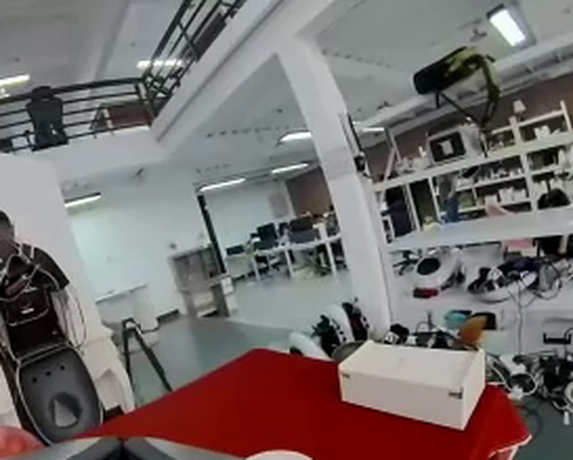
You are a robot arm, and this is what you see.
> I want the one farther from the camera, pixel 147,215 or pixel 338,196.
pixel 147,215
> Pixel 225,116 is it farther from camera than pixel 70,43? Write 1 for yes and 0 for no.
0
> What's the camera depth reading for pixel 147,305? Round it.
about 4.4 meters
> Looking at this photo, what's the depth of pixel 242,57? Round it.
about 2.8 meters
> Find the depth of pixel 145,259. Round it.
about 4.6 meters
> How long would a straight line from pixel 70,43 to pixel 147,305 be? Round it.
about 5.6 meters
